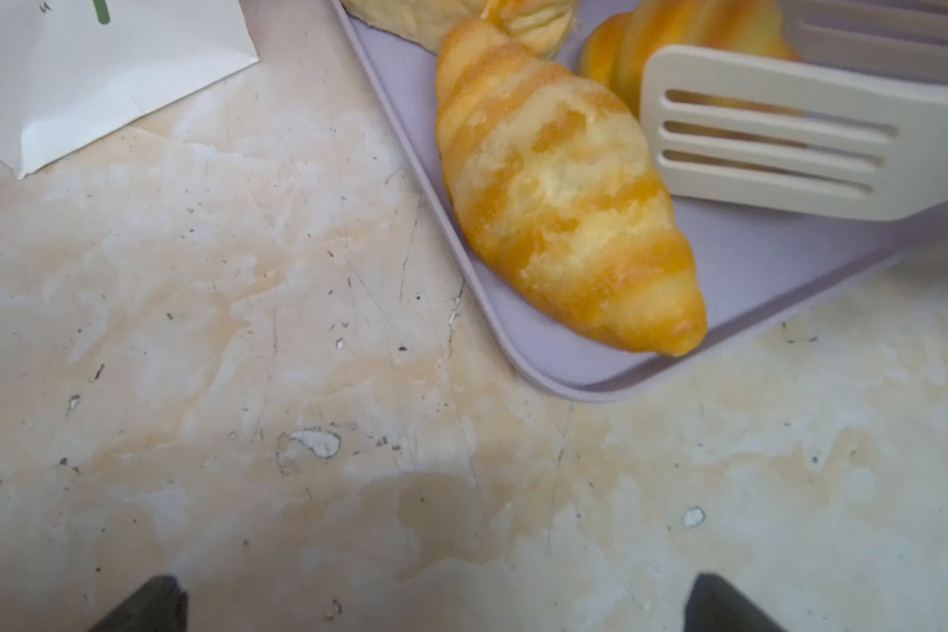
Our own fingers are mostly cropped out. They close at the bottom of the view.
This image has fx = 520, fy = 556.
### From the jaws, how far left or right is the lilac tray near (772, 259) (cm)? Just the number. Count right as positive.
13.3

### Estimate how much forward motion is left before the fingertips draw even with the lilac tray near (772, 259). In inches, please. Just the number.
4.9

